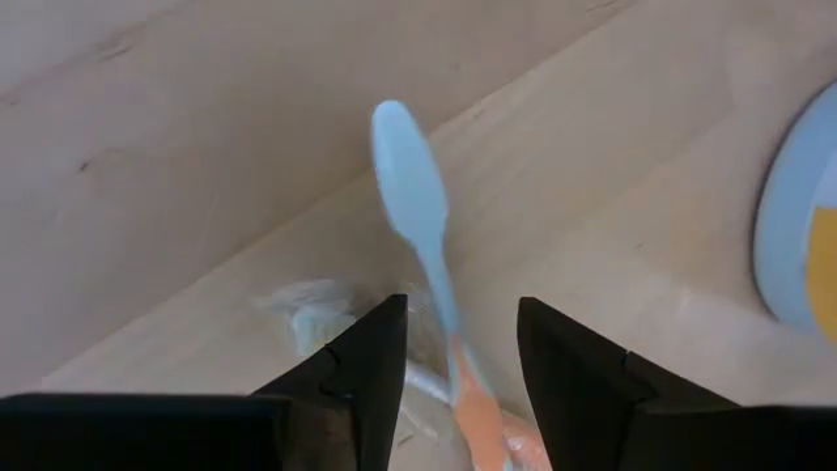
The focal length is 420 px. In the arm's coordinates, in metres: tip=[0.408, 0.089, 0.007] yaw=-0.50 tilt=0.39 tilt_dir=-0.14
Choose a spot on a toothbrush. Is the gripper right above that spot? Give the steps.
Toothbrush: at (425, 249)
Where the gripper would land: (448, 302)
Gap right in the image ≈ -0.007 m
Gap up in the image ≈ 0.015 m
Image right, in the arm's axes = (cos(yaw), sin(yaw)) = (cos(-0.50), sin(-0.50)) = (0.878, -0.479)
Image up, in the arm's axes = (-sin(yaw), cos(yaw)) = (0.479, 0.878)
Move = gap right × image right + gap up × image up = -0.007 × (0.878, -0.479) + 0.015 × (0.479, 0.878) = (0.001, 0.017) m
Goal = tip + move = (0.408, 0.089) + (0.001, 0.017) = (0.409, 0.106) m
Distance to move = √(0.001² + 0.017²) = 0.017 m
Lined up (within 0.02 m)? 0.017 < 0.02, so yes
